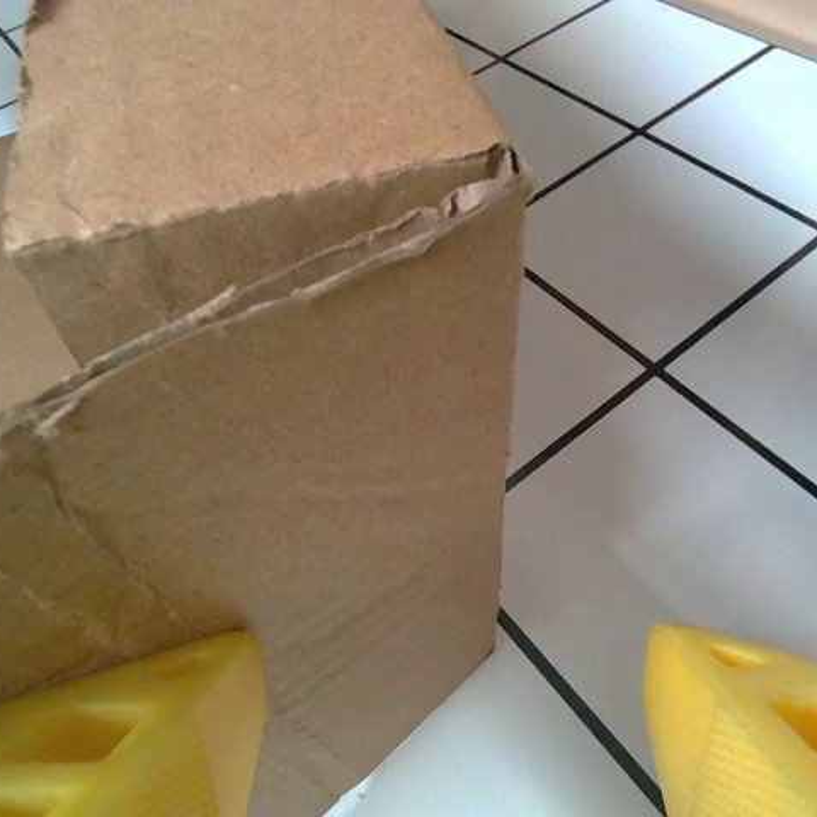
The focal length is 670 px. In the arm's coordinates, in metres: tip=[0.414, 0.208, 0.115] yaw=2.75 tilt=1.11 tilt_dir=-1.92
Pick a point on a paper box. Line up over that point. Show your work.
Paper box: pixel (268, 341)
Where the gripper would land: (484, 780)
Error right in the image: about -0.014 m
Error up in the image: about 0.017 m
Image right, in the arm's axes = (cos(yaw), sin(yaw)) = (cos(2.75), sin(2.75)) = (-0.924, 0.382)
Image up, in the arm's axes = (-sin(yaw), cos(yaw)) = (-0.382, -0.924)
Move = error right * image right + error up * image up = -0.014 * (-0.924, 0.382) + 0.017 * (-0.382, -0.924) = (0.006, -0.021) m
Goal = tip + move = (0.414, 0.208) + (0.006, -0.021) = (0.420, 0.187) m
Distance to move = sqrt(0.006^2 + (-0.021)^2) = 0.022 m
Lined up already (within 0.02 m)? 0.022 >= 0.02, so no
